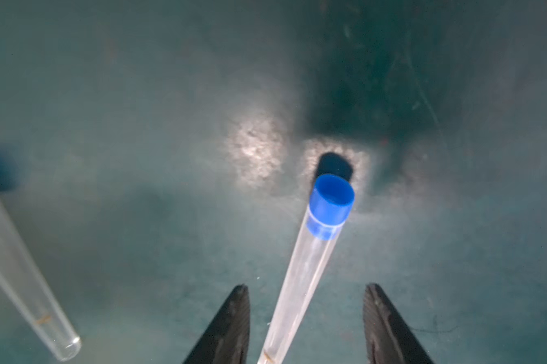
Estimate how far the test tube seen at (332, 197) sits to the left or right of the gripper tips. I need it in inches.
right 0.4 in
By how much should the gripper move forward to bring its tips level with the test tube seen at (332, 197) (inches)?
0.9 in
In the eye-in-hand camera, how far vertically is the test tube seen at (332, 197) from the gripper's approach line?
A) up 1.0 in B) down 1.0 in
A)
